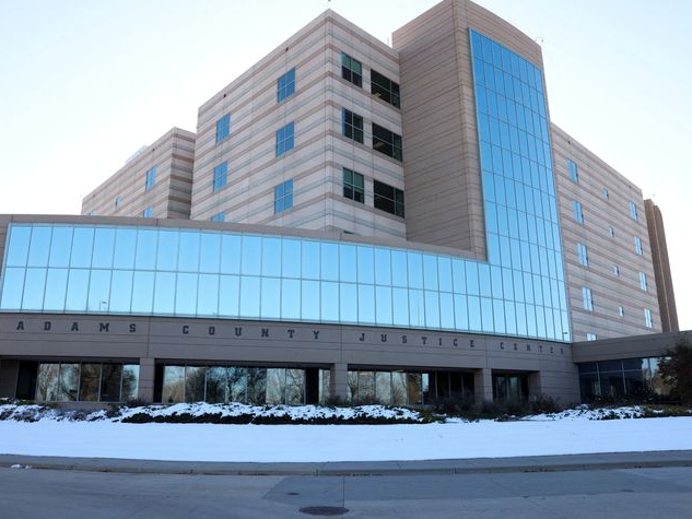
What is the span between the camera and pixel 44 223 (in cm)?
3343

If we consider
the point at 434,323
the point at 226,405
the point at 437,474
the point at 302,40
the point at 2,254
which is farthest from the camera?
the point at 302,40

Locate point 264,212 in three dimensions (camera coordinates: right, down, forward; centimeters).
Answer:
(-664, -381, 4840)

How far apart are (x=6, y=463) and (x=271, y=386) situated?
23.4 meters

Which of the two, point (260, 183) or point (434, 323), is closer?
point (434, 323)

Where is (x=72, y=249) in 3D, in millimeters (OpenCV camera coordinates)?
(-15284, -553, 33145)

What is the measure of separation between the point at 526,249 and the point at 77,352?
110 ft

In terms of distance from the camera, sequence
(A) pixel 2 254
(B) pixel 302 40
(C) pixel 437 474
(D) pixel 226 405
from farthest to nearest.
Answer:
1. (B) pixel 302 40
2. (A) pixel 2 254
3. (D) pixel 226 405
4. (C) pixel 437 474

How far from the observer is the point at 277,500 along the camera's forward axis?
406 inches

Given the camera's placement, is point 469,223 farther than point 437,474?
Yes

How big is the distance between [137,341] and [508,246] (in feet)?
92.5

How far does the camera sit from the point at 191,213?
194 feet

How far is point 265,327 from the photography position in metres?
34.8

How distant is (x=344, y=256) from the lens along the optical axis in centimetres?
3792

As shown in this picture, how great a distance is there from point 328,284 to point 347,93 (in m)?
17.5

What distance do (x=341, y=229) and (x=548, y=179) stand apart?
20.8 m

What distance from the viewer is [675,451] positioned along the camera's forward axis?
53.6 feet

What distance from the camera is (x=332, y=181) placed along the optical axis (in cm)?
4329

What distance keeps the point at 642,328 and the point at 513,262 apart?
29.2 metres

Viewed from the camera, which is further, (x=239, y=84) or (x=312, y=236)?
(x=239, y=84)

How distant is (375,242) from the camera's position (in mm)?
39260

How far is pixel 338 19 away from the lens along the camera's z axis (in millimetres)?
47169

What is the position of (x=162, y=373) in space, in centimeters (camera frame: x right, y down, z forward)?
(-1100, 680, 3567)
